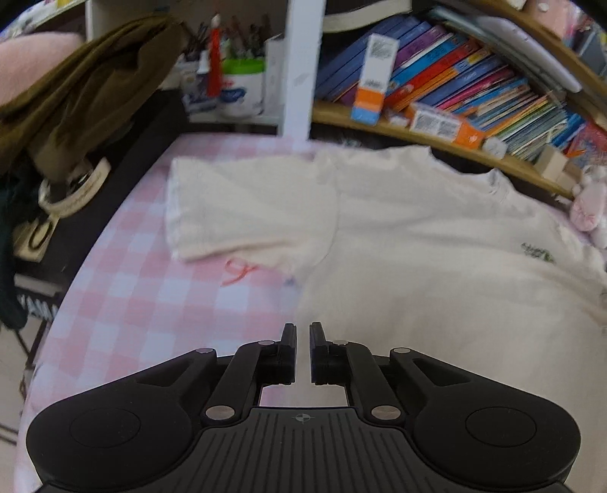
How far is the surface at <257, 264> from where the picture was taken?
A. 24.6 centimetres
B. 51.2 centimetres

A. 24.6 centimetres

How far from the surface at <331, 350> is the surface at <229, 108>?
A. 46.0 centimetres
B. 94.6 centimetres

A. 46.0 centimetres

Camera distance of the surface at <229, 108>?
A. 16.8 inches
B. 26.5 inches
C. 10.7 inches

A. 16.8 inches

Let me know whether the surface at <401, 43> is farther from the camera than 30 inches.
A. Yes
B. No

B. No

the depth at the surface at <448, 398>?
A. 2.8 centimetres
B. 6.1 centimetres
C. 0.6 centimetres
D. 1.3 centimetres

B. 6.1 centimetres

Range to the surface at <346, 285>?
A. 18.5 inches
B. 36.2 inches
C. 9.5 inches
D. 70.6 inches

C. 9.5 inches

